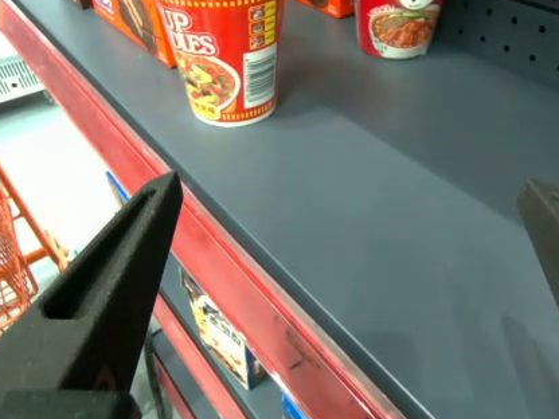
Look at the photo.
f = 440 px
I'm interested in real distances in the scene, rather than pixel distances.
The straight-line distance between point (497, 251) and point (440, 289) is 4.2 centimeters.
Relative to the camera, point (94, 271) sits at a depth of 9.1 centimeters.
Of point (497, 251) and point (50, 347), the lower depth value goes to point (50, 347).
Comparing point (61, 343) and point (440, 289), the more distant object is point (440, 289).
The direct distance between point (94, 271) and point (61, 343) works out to 1.9 centimeters.
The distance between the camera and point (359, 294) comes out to 21.1 centimeters.
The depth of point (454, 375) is 18.4 centimeters.
